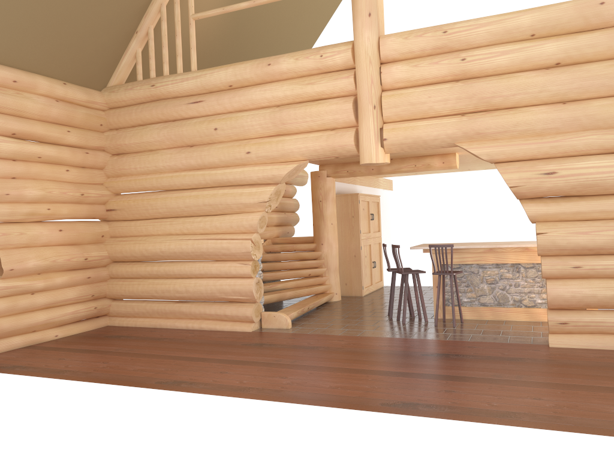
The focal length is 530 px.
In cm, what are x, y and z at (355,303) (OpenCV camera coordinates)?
(103, 156, 1136)

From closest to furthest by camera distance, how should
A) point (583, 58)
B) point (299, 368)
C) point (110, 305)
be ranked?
point (299, 368) → point (583, 58) → point (110, 305)

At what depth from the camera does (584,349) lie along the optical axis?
6.76 m

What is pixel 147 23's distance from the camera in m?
9.67

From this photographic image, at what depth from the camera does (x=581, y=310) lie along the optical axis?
6.95 m

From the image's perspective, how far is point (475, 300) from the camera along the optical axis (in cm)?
905

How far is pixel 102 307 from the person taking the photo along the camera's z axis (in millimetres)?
9826

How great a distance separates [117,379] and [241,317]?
9.36 ft

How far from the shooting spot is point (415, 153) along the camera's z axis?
10590 millimetres

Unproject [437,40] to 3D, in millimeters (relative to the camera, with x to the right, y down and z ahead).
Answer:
(1848, -2689, 7535)

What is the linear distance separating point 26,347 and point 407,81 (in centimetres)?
714

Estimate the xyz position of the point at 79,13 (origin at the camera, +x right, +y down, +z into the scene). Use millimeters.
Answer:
(-3693, -3517, 8629)

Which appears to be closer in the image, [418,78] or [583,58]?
[583,58]

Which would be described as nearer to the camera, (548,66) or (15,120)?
(548,66)

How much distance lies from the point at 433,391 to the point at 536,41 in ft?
15.8

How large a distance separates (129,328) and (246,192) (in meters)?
3.33

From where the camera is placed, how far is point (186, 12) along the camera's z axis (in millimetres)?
10405

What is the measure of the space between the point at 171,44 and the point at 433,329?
24.3 ft

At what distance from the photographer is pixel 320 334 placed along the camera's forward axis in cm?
833

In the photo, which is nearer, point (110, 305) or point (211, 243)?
point (211, 243)

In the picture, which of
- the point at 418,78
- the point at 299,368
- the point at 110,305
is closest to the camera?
the point at 299,368

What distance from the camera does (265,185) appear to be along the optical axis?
8839mm

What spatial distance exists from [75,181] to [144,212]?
4.26 feet
